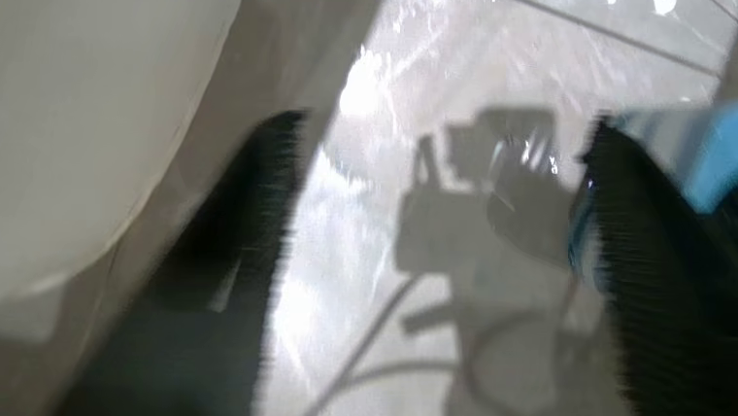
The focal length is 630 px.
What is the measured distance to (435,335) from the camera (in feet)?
1.42

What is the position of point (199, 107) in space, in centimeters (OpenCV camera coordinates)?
(-11.5, -6.9, 42.4)

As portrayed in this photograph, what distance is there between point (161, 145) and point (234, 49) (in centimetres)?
8.1

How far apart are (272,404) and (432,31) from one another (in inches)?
11.05

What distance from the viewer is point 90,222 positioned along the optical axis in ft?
1.40

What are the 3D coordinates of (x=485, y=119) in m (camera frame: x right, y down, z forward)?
(0.077, -0.059, 0.410)

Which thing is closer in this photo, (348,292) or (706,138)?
(706,138)

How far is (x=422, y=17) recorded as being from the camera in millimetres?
405

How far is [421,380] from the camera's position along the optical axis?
43.9 cm

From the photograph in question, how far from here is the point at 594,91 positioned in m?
0.40

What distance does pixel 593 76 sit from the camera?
0.40 meters

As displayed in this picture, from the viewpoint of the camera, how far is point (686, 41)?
395 millimetres

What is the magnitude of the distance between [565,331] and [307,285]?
0.18 meters

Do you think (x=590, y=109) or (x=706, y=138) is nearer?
(x=706, y=138)

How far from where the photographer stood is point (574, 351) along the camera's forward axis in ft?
1.41

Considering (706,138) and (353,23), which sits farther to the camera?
(353,23)

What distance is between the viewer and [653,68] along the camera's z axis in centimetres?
39.8

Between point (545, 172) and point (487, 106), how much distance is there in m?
0.06

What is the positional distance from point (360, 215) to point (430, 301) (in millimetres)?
76

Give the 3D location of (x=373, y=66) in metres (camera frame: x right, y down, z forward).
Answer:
(0.003, -0.095, 0.411)

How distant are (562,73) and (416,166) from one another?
11.5cm
